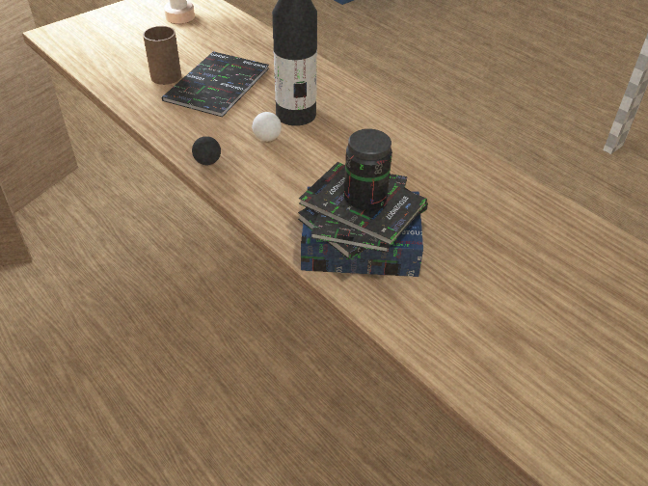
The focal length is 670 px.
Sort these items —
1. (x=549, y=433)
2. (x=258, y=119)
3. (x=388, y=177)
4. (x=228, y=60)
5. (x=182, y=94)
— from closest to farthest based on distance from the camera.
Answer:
1. (x=549, y=433)
2. (x=388, y=177)
3. (x=258, y=119)
4. (x=182, y=94)
5. (x=228, y=60)

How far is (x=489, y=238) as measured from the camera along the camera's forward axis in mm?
1183

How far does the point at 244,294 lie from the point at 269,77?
2.881ft

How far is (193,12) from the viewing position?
175.3cm

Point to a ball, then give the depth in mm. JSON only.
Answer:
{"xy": [266, 126], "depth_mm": 1336}

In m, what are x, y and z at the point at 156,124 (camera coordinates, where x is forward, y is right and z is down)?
(1.417, -0.358, -0.253)

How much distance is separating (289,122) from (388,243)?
0.49m

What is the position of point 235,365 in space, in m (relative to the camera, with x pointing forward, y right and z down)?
(2.017, -0.268, 0.373)

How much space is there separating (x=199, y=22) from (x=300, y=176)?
705mm

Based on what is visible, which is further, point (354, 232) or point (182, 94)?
point (182, 94)

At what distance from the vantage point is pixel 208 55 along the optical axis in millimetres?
1610

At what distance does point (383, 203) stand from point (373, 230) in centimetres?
5.9

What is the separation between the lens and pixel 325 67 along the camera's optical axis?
1600 mm

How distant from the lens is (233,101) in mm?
1473

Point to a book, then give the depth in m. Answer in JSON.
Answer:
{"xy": [216, 84], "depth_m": 1.516}

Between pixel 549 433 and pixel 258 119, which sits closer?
pixel 549 433

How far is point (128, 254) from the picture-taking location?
234.8 centimetres

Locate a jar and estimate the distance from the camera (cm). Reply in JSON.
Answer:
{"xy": [367, 169], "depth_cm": 100.9}

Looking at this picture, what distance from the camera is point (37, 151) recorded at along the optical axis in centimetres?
247.1

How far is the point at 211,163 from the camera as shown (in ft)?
4.27
